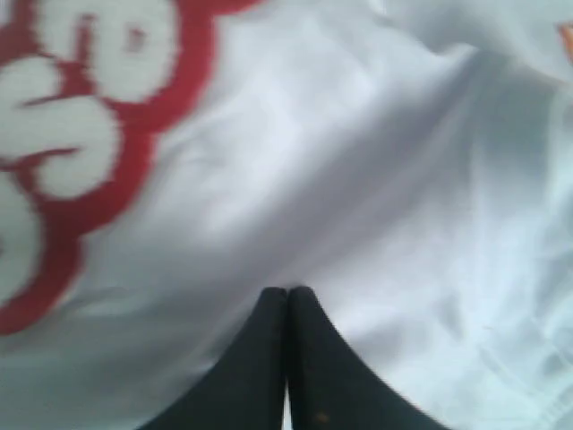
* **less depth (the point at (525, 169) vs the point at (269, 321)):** the point at (269, 321)
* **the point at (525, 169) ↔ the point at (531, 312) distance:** 5.5 centimetres
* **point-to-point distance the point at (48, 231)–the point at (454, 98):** 15.9 centimetres
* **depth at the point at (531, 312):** 17.3 centimetres
